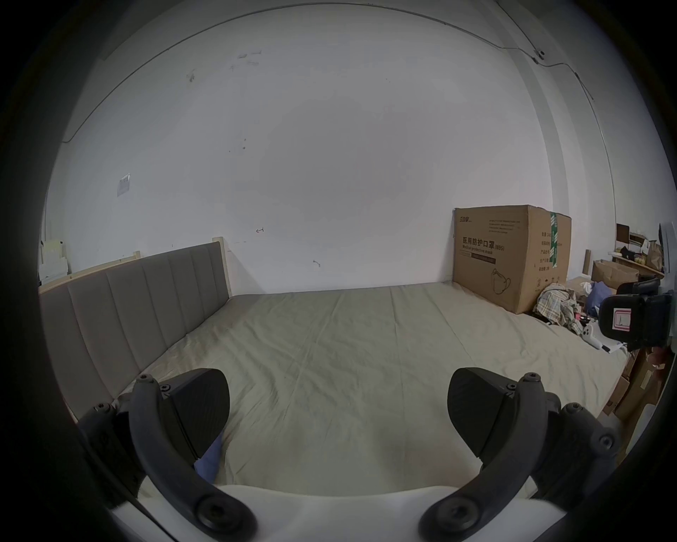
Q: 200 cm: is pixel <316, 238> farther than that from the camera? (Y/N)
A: N
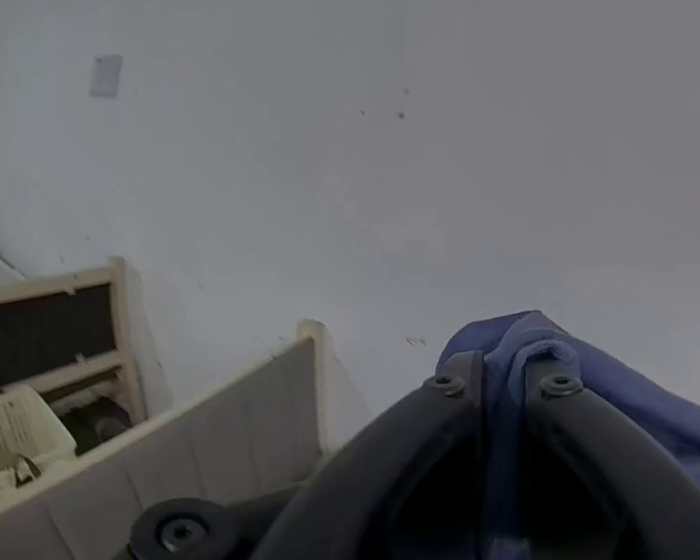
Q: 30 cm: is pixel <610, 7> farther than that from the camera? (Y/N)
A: Y
